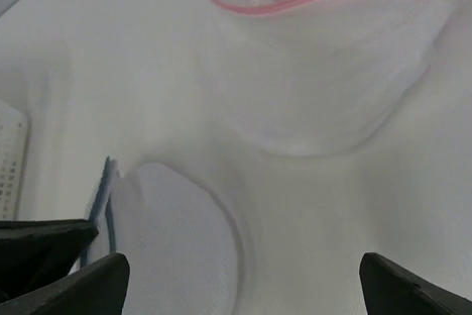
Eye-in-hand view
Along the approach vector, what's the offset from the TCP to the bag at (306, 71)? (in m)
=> 0.199 metres.
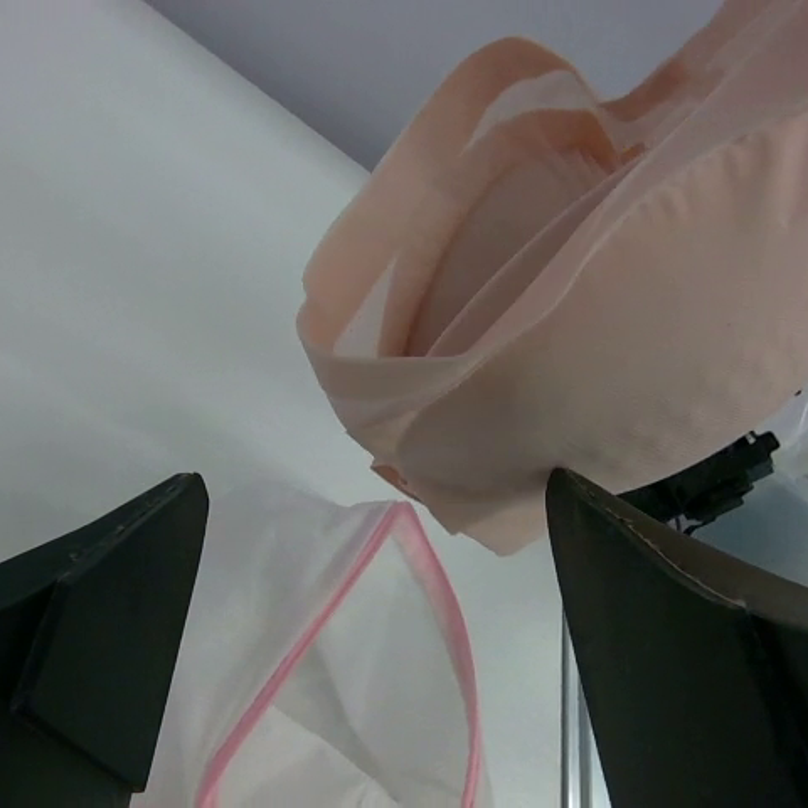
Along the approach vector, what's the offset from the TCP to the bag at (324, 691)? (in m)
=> 0.020 metres.
